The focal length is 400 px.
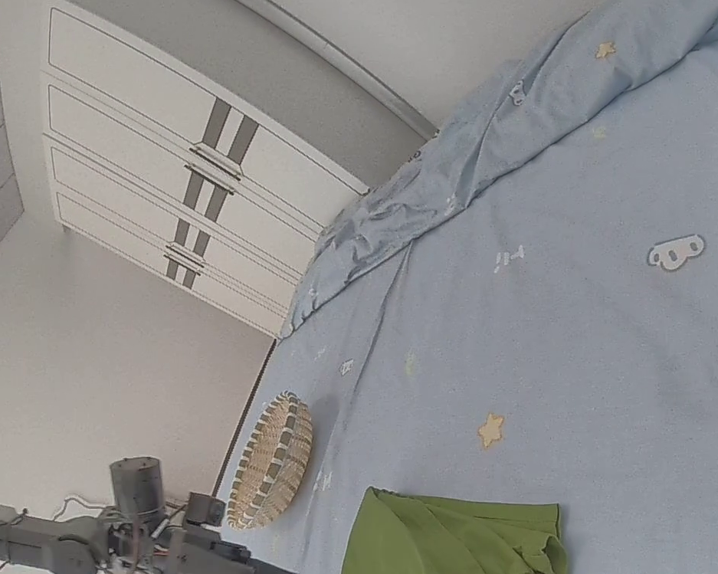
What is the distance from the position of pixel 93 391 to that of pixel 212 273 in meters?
1.57

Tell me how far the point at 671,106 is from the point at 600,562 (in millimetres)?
507

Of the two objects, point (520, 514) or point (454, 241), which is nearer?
point (520, 514)

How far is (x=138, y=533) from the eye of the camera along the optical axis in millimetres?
348

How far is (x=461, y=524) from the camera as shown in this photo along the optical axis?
0.28 meters

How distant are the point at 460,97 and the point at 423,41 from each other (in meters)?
0.28

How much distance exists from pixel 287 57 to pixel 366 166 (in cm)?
58.3

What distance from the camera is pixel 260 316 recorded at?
8.691 feet

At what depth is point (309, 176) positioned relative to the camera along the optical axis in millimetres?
1605

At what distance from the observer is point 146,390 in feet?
9.94

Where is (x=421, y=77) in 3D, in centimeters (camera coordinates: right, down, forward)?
(23.2, -89.7, 165.5)

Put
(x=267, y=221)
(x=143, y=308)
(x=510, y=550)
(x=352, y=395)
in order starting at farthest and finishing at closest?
1. (x=143, y=308)
2. (x=267, y=221)
3. (x=352, y=395)
4. (x=510, y=550)

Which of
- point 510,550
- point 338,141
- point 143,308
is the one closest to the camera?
point 510,550

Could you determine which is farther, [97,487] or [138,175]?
[97,487]

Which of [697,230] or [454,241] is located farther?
[454,241]

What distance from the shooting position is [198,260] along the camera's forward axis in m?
2.32

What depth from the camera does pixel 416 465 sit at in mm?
411

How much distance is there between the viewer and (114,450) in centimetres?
281.0

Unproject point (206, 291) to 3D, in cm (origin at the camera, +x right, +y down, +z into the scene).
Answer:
(-98.6, 0.1, 259.7)

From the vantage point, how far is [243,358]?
129.69 inches

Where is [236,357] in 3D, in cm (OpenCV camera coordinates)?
(-103.4, 55.0, 330.1)

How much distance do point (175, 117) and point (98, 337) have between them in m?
2.22

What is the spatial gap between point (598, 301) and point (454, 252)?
0.34m
